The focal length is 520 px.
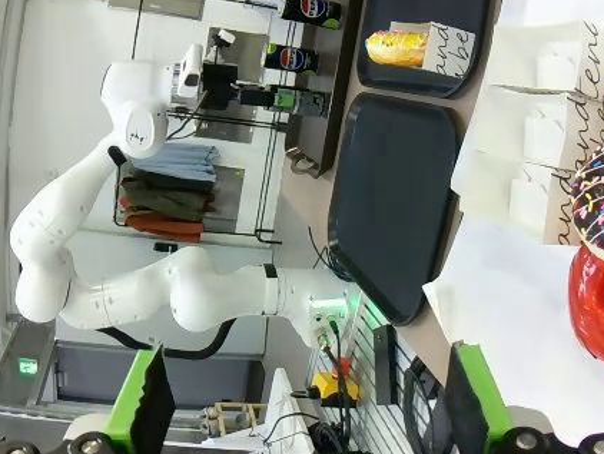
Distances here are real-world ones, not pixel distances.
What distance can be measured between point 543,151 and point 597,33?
11.1 cm

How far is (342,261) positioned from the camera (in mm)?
819

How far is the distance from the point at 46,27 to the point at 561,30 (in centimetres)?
413.3

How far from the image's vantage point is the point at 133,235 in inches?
161.54

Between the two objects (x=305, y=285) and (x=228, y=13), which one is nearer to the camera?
(x=305, y=285)

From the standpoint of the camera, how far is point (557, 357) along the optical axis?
1.131ft

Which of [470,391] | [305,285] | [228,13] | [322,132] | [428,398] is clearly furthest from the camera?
[228,13]

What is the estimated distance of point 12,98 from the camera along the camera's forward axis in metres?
3.613

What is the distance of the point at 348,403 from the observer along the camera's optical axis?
105.6cm

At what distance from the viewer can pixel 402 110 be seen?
0.667 meters

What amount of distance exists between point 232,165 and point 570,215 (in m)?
3.895

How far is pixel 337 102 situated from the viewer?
2.926 feet

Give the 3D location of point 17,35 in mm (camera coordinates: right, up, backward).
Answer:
(-2230, 1493, -3447)

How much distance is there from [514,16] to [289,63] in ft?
2.160

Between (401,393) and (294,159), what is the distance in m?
0.521

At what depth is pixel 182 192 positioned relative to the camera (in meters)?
4.030

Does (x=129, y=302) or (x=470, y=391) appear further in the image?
(x=129, y=302)

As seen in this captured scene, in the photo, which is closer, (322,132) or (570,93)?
(570,93)

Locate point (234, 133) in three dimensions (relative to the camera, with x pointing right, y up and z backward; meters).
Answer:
(-0.541, 0.740, -4.057)

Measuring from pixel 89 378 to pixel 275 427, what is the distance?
361.2 centimetres

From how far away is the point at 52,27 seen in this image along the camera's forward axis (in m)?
3.551

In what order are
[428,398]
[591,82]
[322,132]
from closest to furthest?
[591,82] < [428,398] < [322,132]

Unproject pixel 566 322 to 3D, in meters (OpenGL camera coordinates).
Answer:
(0.194, -0.071, -0.343)
